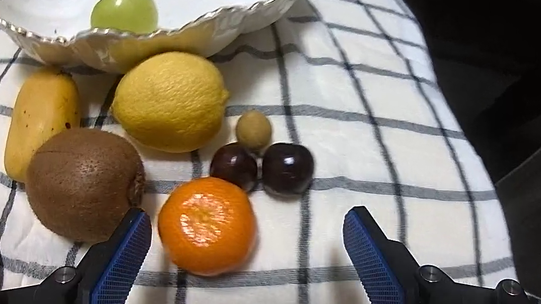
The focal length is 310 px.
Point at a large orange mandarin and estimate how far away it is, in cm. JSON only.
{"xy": [206, 220], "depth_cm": 12.5}
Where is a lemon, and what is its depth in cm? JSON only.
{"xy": [170, 100], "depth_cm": 14.5}
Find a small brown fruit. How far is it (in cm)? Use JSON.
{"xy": [86, 175], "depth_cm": 11.8}
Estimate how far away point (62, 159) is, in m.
0.12
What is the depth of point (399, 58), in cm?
24.4
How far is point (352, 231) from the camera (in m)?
0.11
